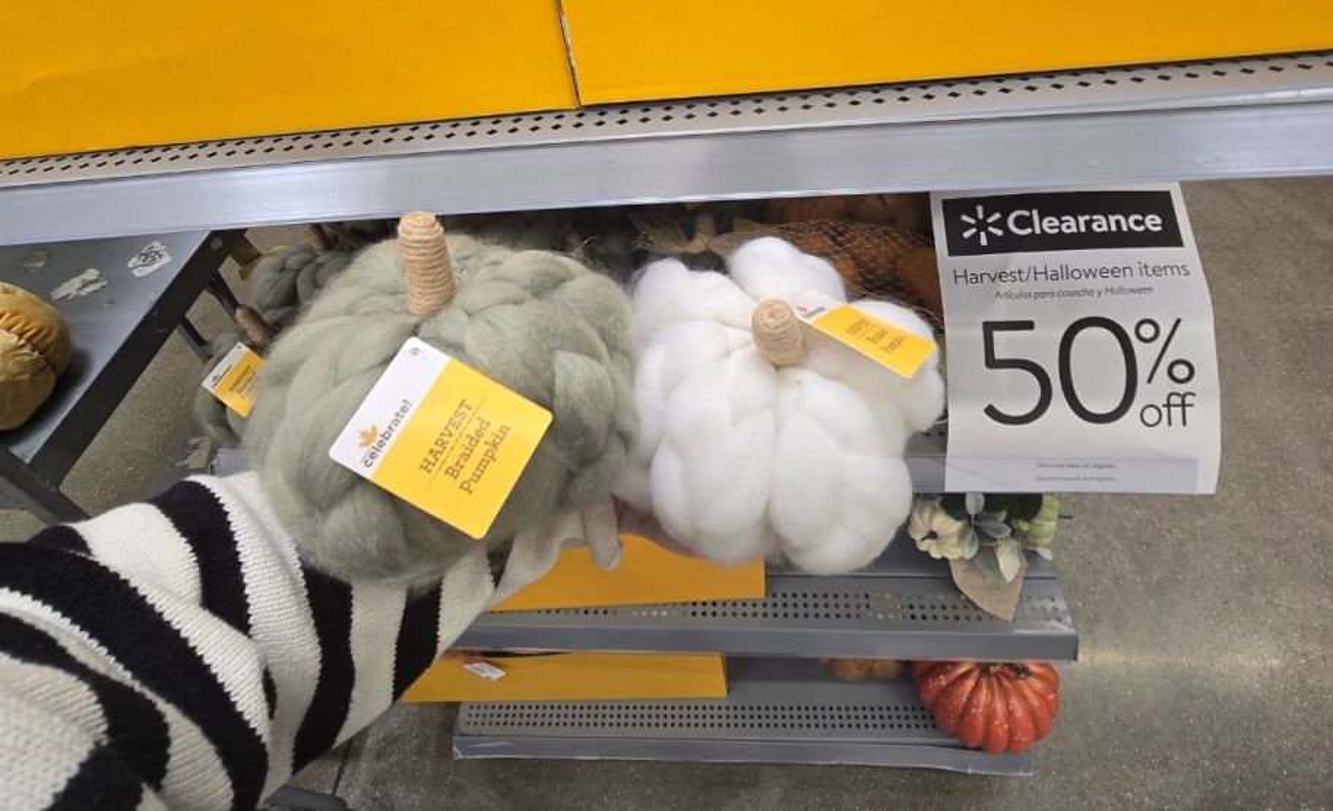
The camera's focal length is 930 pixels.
Prompt: Taking depth into account, what's the distance between the yellow price tag near (443, 437) and the yellow cardboard display near (576, 680)?
Response: 72.7cm.

Prompt: how far away is the yellow cardboard display near (576, 680) from the camera in this shot
Response: 118.3cm.

Prompt: How far does the surface at (1314, 645) lie from the point of view of this shot?
Response: 124.1cm.

Prompt: In three-dimensional space, how far apart are the red-orange pumpkin near (991, 702) and the metal shelf near (816, 620)?
Response: 29.3cm.

Prompt: How much distance lies between the surface at (1314, 645) and the surface at (1098, 646), point to point?
Response: 27.4cm.

Prompt: In this picture, how far from the camera is the red-orange pumpkin near (991, 702)?
Response: 108.5cm.

